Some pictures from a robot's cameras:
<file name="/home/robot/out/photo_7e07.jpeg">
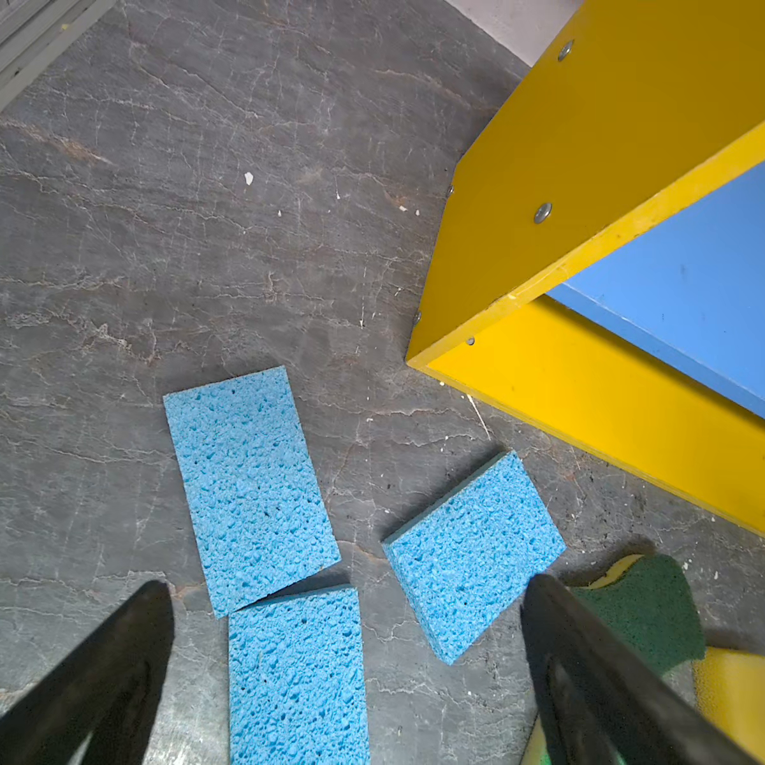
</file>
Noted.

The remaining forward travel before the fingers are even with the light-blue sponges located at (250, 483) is 13.4 centimetres.
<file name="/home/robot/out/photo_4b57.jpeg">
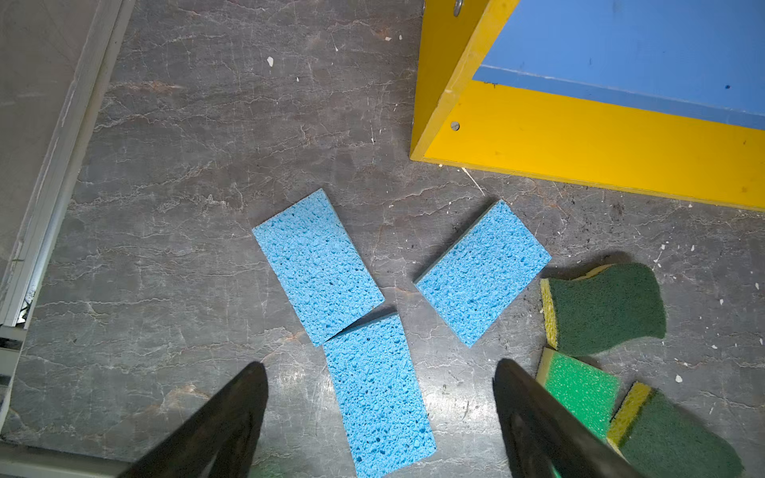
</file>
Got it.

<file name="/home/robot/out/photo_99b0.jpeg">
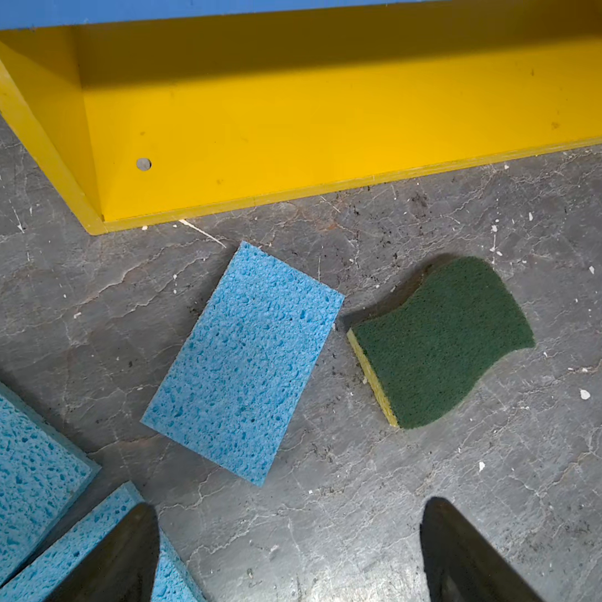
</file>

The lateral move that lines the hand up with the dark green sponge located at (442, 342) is 9.5 centimetres right.
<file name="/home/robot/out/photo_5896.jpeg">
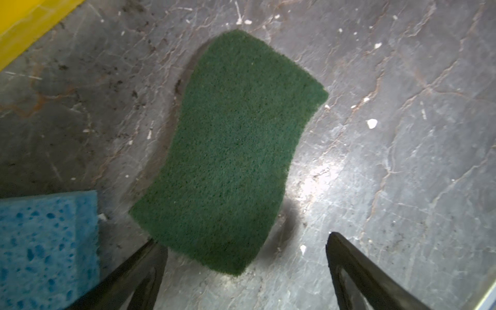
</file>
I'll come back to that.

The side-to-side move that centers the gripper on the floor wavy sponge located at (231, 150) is 1.1 centimetres left.
